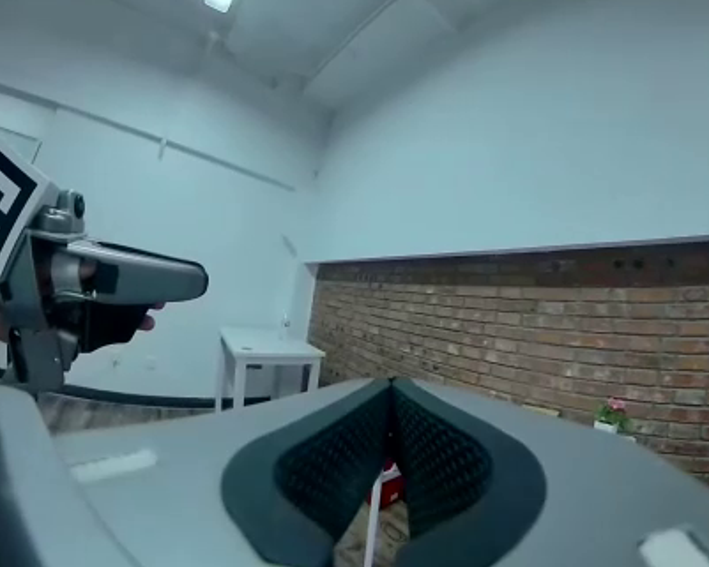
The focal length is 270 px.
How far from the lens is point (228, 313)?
2.292 metres

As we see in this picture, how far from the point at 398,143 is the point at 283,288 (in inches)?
64.94

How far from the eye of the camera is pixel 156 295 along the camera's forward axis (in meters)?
0.164

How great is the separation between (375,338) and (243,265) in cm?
137.0

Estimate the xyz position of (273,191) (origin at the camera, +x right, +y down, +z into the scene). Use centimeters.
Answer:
(-79.6, -86.4, 245.9)

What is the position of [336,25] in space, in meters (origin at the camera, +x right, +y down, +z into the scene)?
(-0.224, -2.069, 1.617)

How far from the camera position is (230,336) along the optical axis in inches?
74.41

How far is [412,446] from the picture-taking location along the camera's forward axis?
0.305 feet

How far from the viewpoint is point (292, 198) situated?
100.95 inches

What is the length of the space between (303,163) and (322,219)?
0.745 meters

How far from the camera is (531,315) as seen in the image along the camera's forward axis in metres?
0.977

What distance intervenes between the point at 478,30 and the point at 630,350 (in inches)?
77.37

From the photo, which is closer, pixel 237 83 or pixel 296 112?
pixel 237 83

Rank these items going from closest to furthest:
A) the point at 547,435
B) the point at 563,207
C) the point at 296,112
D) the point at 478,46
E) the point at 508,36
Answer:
the point at 547,435, the point at 563,207, the point at 508,36, the point at 478,46, the point at 296,112

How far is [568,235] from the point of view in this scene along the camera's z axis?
76.0 cm

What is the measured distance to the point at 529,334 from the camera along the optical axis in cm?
97.1

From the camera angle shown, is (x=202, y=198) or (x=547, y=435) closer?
(x=547, y=435)

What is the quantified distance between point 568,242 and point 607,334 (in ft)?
1.240

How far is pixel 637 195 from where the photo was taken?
21.92 inches

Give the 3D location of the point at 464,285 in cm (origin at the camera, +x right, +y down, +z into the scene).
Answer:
(55.0, 1.6, 127.5)

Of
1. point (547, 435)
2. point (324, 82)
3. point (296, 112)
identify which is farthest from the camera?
point (296, 112)

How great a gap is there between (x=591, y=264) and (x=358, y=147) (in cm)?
192.4

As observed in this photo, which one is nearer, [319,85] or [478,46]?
[478,46]
